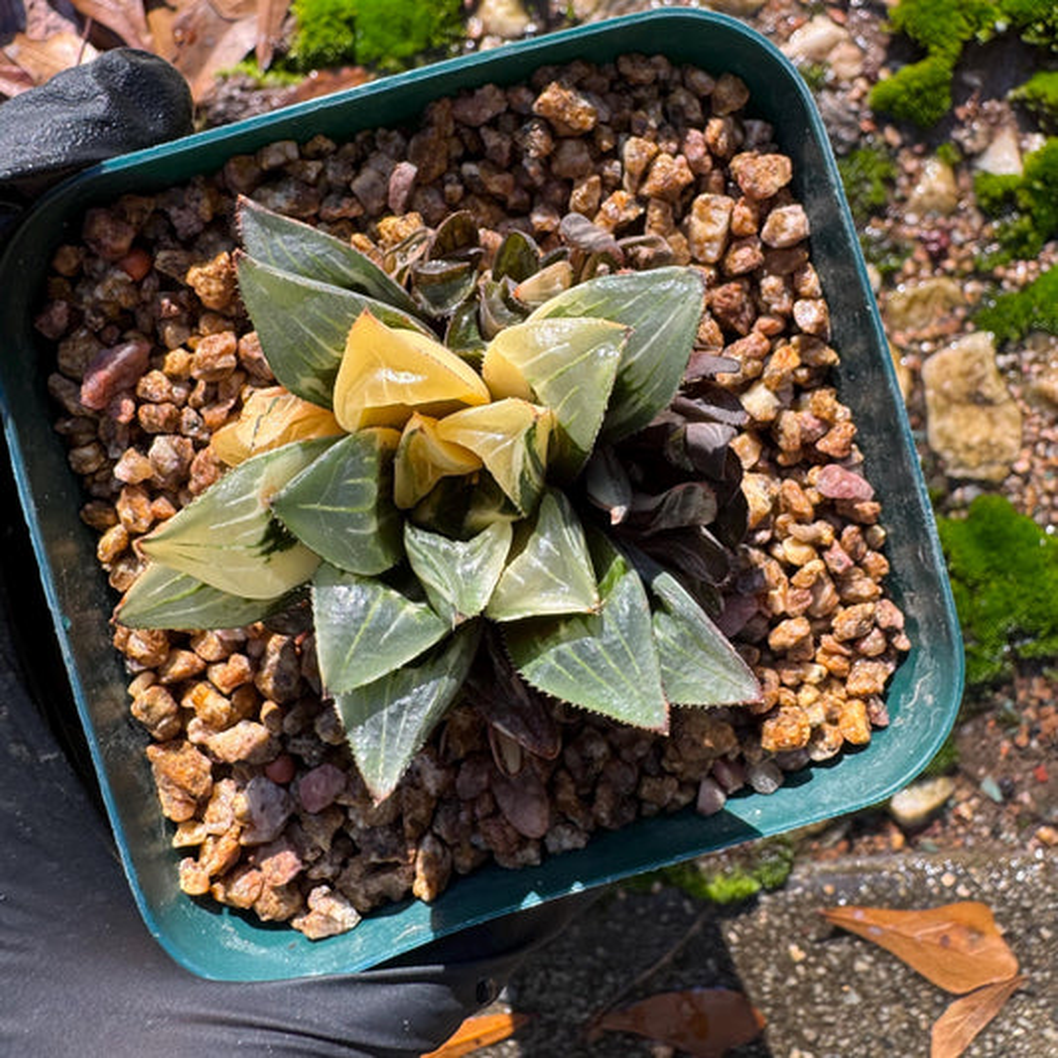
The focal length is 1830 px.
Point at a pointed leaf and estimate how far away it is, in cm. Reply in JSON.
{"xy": [598, 650], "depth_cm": 22.7}
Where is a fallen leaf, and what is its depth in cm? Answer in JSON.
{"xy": [937, 941], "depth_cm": 33.3}
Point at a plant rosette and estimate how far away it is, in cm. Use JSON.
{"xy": [469, 487], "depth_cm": 23.6}
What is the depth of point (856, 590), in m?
0.27
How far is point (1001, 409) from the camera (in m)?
0.33
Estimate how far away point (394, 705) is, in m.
0.23
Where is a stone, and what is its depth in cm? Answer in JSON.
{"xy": [971, 411], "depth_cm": 32.5}
